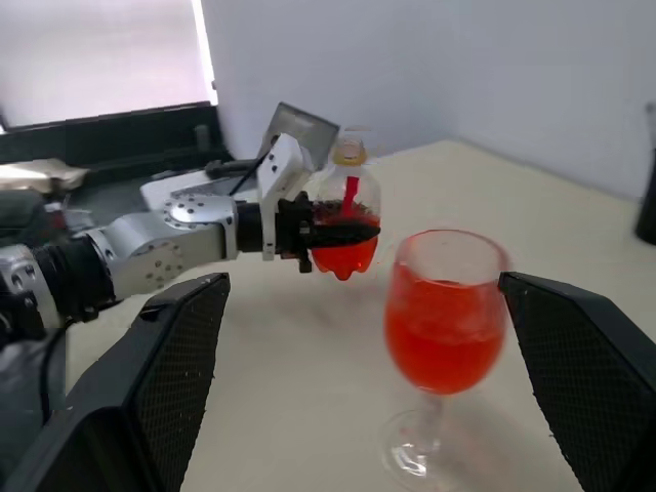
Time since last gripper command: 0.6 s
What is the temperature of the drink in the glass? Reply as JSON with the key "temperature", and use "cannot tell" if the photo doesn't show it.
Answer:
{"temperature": "cannot tell"}
Is pixel 534,182 or the bottle at 346,220 the nearer one?
Answer:
the bottle at 346,220
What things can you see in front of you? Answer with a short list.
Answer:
Robot arm, bottle, stemmed glass, red liquid, table
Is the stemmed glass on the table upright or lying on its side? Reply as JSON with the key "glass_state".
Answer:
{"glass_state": "upright"}
Is the distance from the camera to pixel 262,180 smaller than the distance from the camera to pixel 465,26?
Answer:
yes
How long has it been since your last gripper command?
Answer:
It has been 0.6 s since my last gripper command.
Compute the depth of pixel 277,321 in camera coordinates.
Answer:
about 17.3 inches
